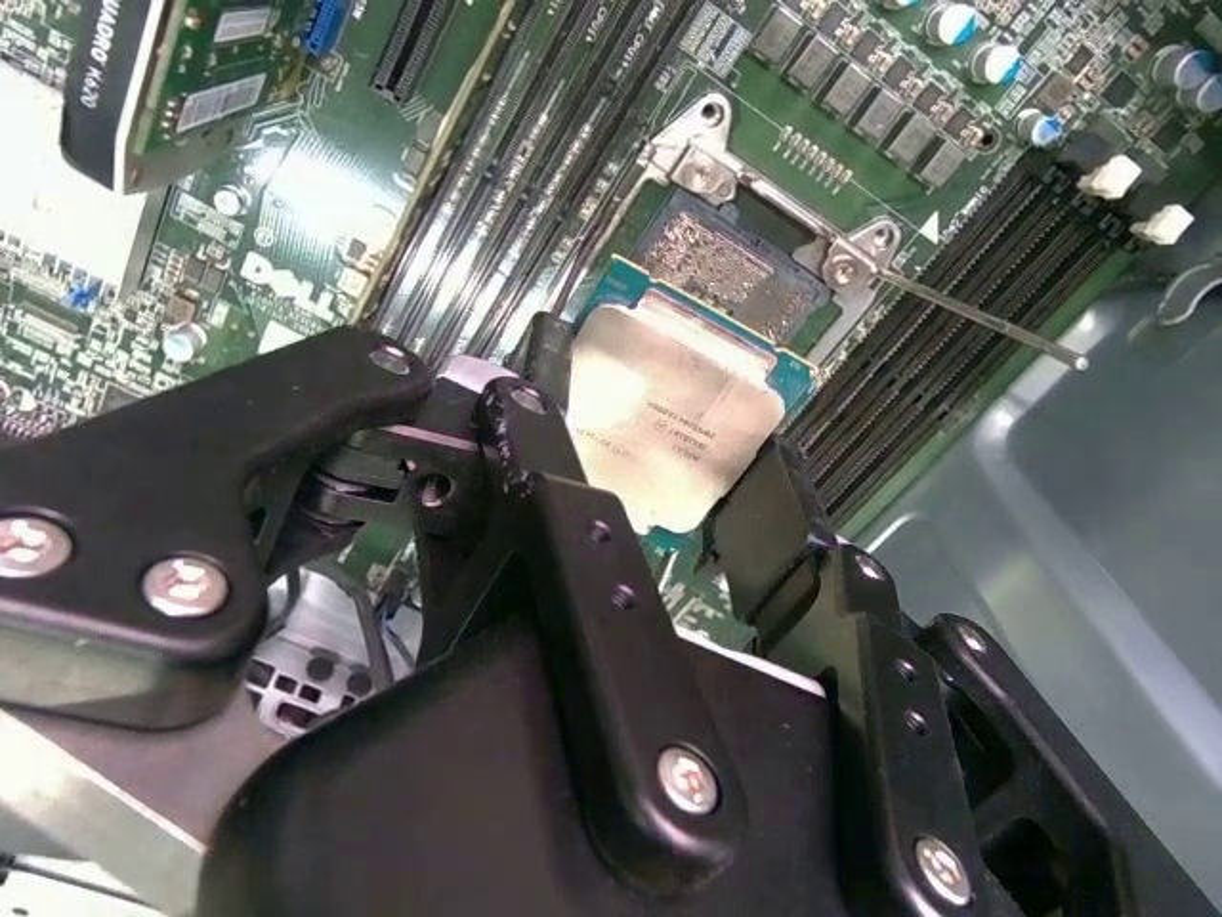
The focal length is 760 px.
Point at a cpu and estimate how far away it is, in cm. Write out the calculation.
Location: (669, 426)
Edges: (572, 359), (749, 461)
Apparent size = √((749 - 572)² + (461 - 359)²) = 204 px
Real size ≈ 4.1 cm
Depth = focal length · real size / apparent size = 760 · 4.1 / 204 = 15.3 cm
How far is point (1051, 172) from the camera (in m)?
0.179
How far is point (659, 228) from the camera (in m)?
0.197
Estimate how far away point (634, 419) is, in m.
0.146
